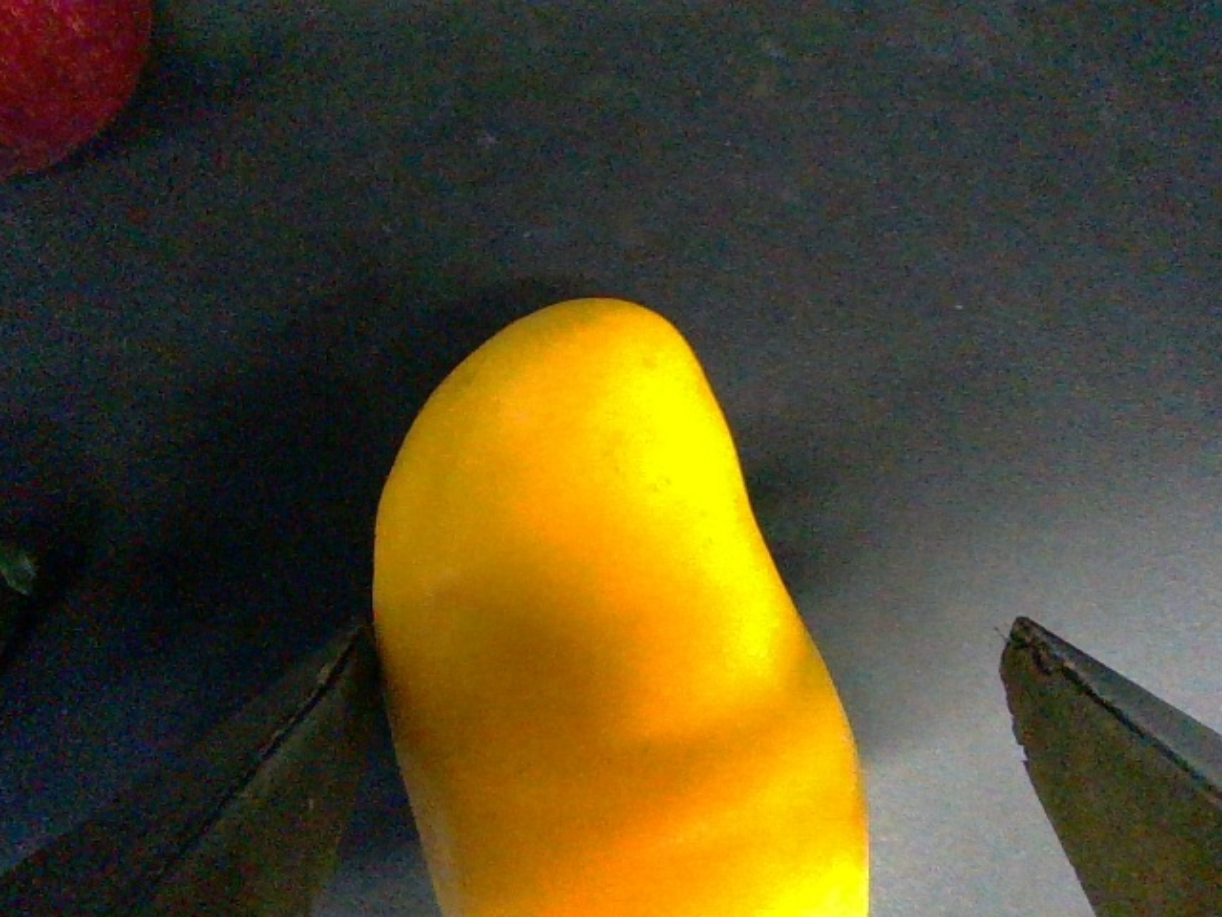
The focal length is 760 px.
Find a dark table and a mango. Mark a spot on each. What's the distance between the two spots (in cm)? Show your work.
Dark table: at (957, 289), depth ≈ 15.3 cm
Mango: at (590, 631), depth ≈ 8.5 cm
Offset across the image ≈ 9.0 cm
Depth offset = 15.3 − 8.5 = 6.8 cm
Straight-line distance = √(offset across the image² + depth offset²) = √(9.0² + 6.8²) = 11.3 cm
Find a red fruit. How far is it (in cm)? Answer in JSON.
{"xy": [56, 56], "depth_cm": 12.3}
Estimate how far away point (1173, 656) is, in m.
0.15
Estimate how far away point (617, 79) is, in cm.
15.3
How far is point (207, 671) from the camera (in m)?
0.14
